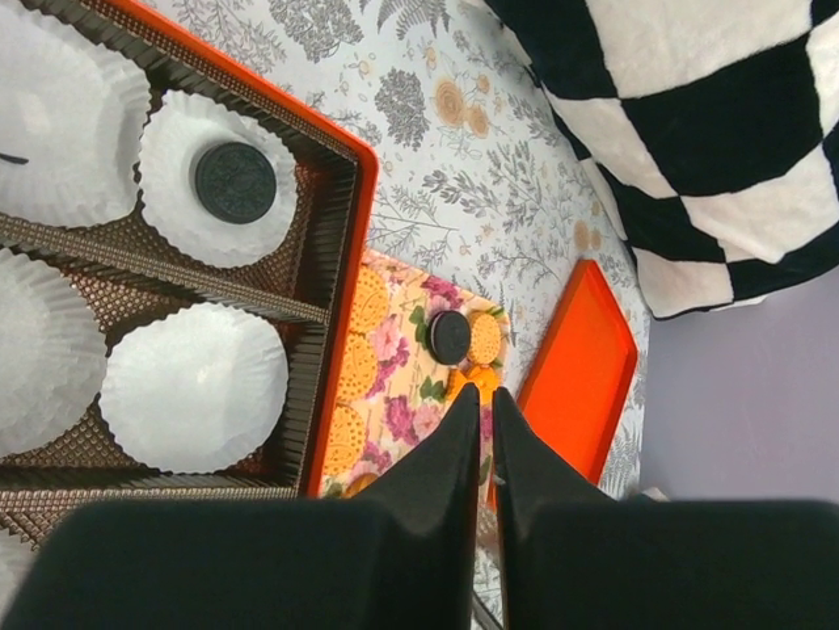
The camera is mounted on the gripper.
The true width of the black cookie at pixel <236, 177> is 1.7 in.
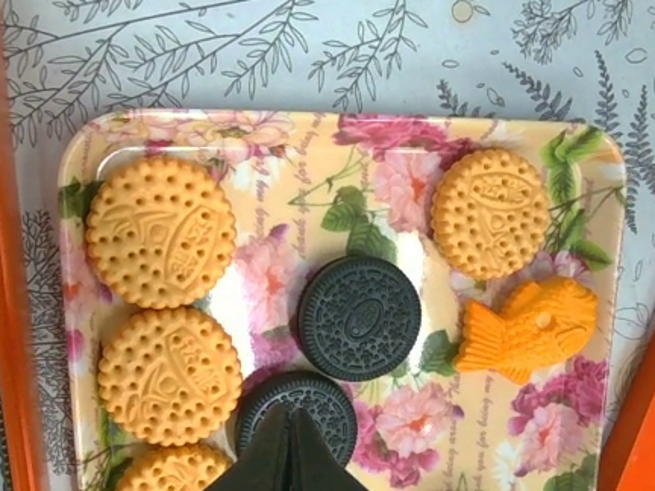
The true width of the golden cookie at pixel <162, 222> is 1.8 in.
